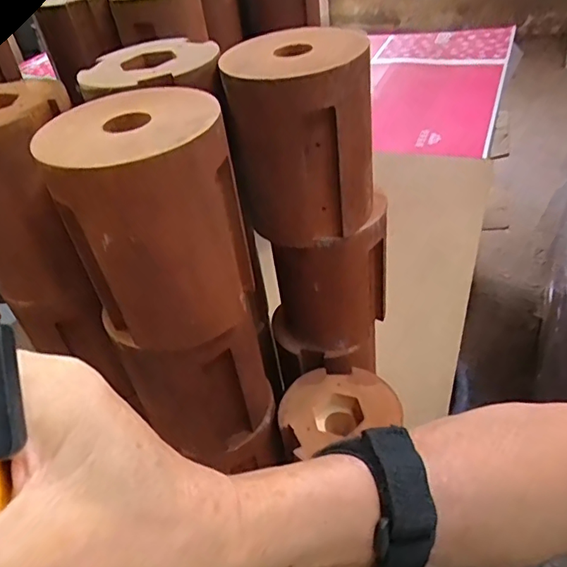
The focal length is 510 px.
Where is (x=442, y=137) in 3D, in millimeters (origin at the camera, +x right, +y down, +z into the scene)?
(240, -221, 767)

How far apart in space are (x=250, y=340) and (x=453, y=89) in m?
0.668

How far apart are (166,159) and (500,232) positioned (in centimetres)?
141.9

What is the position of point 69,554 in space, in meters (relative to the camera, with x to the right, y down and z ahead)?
(-0.049, 0.062, 0.116)

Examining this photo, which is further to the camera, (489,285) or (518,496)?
(489,285)

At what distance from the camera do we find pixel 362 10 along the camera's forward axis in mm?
2335

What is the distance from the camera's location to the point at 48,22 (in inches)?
17.82

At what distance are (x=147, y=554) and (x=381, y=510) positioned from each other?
0.322 feet

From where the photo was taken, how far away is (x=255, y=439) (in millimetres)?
332

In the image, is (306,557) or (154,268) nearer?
(306,557)

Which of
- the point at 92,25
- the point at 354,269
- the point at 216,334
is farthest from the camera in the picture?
the point at 92,25

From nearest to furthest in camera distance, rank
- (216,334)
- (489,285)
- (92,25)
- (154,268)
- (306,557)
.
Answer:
(306,557), (154,268), (216,334), (92,25), (489,285)

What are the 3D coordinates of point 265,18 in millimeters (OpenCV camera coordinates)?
(-18, -268, 514)

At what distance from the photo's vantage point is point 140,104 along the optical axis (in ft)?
0.749

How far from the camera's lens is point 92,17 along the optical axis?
448 millimetres

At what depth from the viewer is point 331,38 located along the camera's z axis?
27.1cm

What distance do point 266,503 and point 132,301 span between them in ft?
0.352

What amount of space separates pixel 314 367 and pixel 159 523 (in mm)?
234

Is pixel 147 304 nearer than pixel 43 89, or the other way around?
pixel 147 304

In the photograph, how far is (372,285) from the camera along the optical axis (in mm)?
354

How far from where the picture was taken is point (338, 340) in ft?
1.196

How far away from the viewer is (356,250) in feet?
1.031

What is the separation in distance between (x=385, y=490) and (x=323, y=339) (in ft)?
0.575
